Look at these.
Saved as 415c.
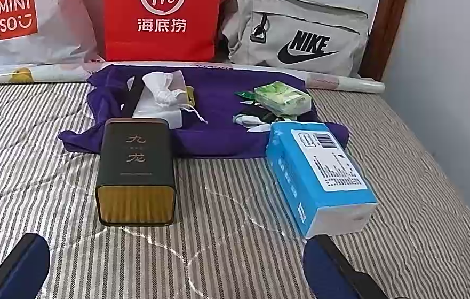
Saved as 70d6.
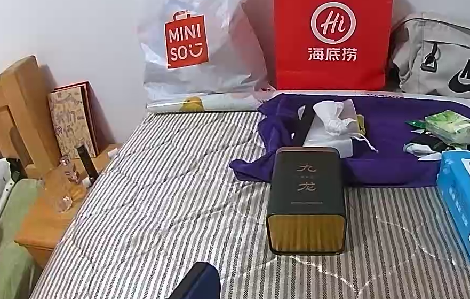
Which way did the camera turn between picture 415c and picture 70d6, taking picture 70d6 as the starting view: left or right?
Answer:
right
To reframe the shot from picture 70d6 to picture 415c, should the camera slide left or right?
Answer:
right
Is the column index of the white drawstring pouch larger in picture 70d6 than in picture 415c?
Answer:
yes
